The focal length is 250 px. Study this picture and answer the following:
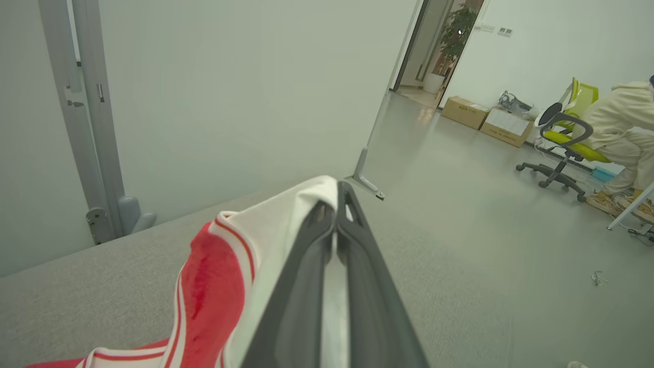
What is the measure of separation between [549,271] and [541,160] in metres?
2.036

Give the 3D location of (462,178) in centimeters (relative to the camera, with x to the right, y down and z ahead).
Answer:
(94.9, 1.6, 173.7)

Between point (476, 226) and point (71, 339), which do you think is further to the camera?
point (476, 226)

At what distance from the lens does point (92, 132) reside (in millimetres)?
432

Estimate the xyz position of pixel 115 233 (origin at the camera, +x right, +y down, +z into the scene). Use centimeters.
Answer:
(-47.4, 12.9, 54.4)

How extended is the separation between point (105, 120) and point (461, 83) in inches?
145.80

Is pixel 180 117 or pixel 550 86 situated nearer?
pixel 180 117

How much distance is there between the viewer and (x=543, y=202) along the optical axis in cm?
171.3

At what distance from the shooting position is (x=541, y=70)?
2.642m

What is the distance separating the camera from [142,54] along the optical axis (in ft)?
1.382

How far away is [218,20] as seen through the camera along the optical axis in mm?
479

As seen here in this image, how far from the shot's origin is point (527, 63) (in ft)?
8.926

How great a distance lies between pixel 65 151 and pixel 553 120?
8.935 feet

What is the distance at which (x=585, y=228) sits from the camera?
60.26 inches

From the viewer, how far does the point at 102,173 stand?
479 millimetres

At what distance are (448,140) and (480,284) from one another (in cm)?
229.8
